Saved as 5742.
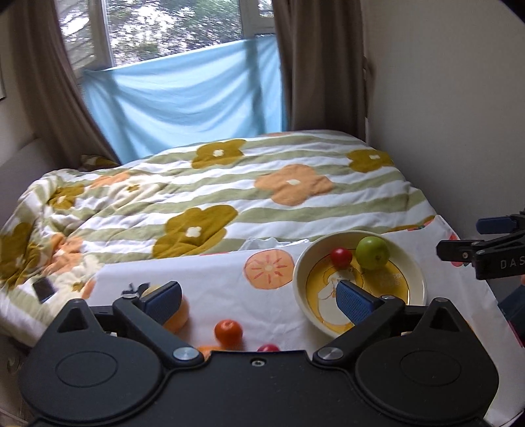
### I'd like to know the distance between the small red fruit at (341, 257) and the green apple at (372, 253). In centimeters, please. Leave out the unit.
5.0

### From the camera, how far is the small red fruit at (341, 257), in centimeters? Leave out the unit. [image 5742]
36.1

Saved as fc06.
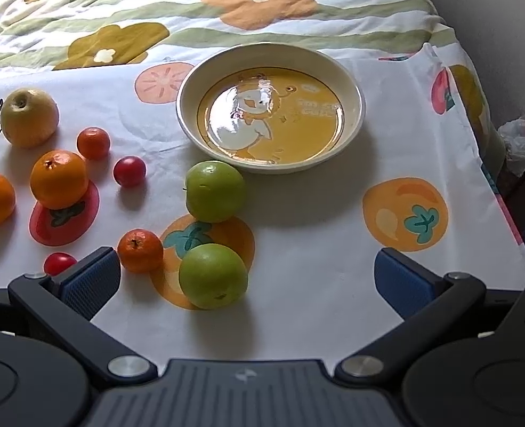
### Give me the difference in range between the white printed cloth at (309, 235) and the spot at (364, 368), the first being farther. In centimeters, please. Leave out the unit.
29.8

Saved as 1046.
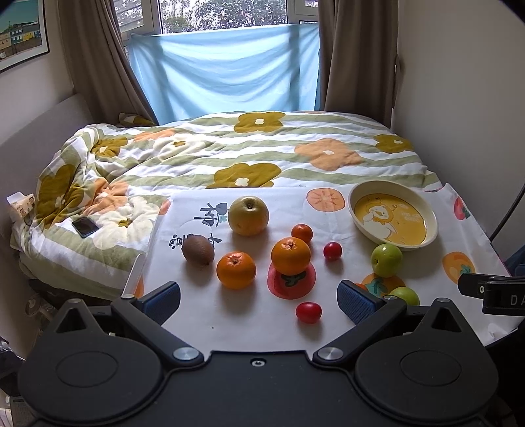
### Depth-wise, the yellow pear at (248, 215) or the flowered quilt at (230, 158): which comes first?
yellow pear

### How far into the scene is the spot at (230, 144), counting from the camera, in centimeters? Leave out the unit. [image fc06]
40.9

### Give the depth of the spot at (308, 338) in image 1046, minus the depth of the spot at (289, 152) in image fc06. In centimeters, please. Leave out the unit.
-9.7

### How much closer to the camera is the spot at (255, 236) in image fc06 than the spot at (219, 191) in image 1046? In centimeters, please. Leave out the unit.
18.7

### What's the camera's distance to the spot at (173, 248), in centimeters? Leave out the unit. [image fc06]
35.3

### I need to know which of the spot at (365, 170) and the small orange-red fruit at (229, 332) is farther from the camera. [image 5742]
spot at (365, 170)

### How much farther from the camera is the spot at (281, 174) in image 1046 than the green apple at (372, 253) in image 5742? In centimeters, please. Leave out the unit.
56.0

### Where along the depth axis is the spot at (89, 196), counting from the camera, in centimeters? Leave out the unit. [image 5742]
98.9

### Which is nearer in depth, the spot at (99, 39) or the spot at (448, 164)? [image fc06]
spot at (448, 164)

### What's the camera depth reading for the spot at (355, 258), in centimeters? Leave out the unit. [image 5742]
36.0

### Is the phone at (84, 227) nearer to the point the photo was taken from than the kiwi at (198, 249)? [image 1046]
nope

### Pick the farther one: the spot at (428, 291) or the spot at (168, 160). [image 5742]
spot at (168, 160)

